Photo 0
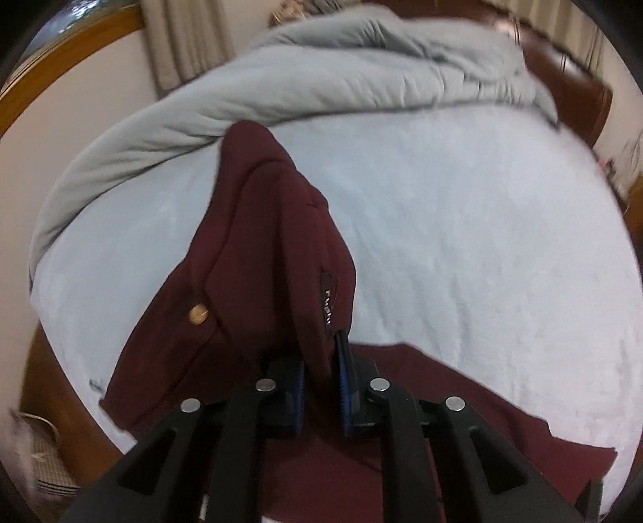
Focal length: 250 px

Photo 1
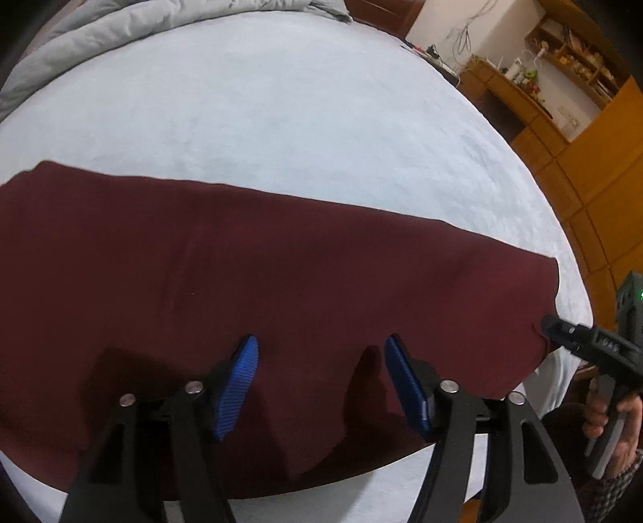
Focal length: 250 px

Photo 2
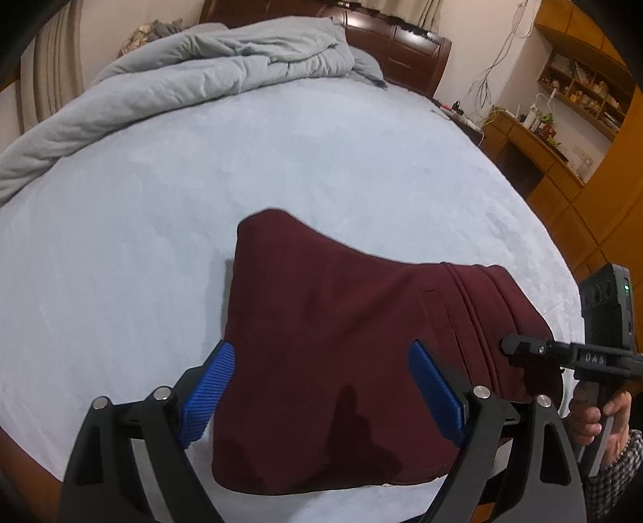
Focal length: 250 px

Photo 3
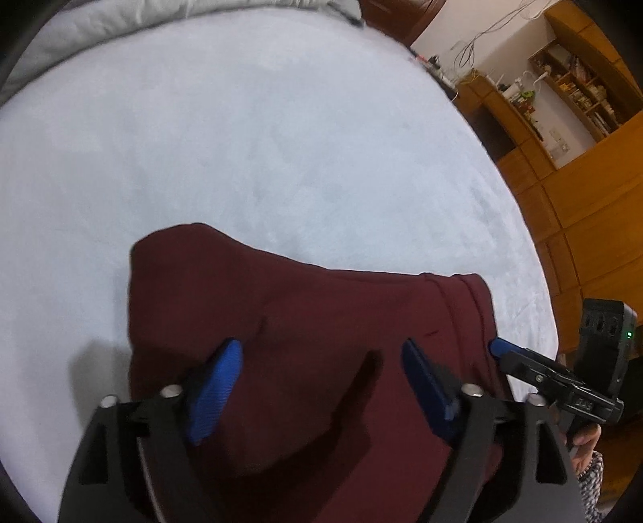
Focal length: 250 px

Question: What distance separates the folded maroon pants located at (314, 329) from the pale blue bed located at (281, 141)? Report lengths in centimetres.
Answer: I'd say 20.9 cm.

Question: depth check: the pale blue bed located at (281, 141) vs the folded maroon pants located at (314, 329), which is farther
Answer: The pale blue bed is the farther one.

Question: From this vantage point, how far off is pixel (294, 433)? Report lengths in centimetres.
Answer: Somewhere near 11.2 cm.

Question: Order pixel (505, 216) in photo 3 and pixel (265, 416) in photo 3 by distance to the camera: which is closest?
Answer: Pixel (265, 416) in photo 3 is nearer.

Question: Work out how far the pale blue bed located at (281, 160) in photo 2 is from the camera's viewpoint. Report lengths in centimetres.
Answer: Roughly 40.3 cm from the viewpoint.

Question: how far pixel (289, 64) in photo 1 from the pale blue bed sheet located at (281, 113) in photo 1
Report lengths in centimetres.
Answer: Around 19.6 cm.

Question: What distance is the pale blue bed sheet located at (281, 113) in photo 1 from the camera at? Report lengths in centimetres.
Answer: The depth is 22.2 cm.

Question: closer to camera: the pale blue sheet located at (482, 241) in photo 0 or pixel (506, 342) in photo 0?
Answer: Pixel (506, 342) in photo 0 is closer.

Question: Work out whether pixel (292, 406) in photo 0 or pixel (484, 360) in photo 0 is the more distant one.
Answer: Pixel (484, 360) in photo 0.

